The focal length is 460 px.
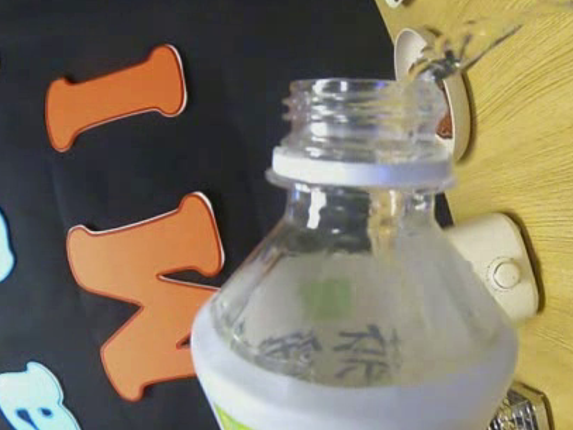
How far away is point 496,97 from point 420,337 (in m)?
0.427

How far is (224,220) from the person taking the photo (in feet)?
2.541

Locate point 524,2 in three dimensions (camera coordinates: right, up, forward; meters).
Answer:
(0.186, 0.206, 0.305)

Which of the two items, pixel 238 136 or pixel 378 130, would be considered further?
pixel 238 136

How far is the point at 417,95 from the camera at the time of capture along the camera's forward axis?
2.86 inches

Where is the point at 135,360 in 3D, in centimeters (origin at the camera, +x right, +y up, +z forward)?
(-28.3, -29.6, 77.7)

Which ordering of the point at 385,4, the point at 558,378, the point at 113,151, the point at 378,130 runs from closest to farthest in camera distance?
the point at 378,130 → the point at 558,378 → the point at 385,4 → the point at 113,151

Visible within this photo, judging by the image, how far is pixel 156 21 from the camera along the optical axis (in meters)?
0.825

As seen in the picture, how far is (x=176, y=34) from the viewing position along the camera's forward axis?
817mm

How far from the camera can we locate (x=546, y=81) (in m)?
0.314

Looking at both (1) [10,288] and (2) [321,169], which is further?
(1) [10,288]

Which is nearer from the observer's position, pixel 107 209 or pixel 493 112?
pixel 493 112

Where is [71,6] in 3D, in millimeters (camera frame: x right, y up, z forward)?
(-499, 540, 862)

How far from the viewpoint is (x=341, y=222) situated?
0.075 meters

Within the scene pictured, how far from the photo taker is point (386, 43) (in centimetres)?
76.1

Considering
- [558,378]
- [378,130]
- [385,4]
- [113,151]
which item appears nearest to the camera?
[378,130]

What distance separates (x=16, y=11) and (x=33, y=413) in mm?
1059

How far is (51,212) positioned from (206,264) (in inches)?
13.58

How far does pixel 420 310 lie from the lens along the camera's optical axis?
0.228 feet

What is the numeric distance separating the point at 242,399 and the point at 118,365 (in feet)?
2.717

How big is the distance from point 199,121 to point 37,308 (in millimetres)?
522

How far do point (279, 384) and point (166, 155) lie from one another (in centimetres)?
77.7

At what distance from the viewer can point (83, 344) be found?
2.605 ft
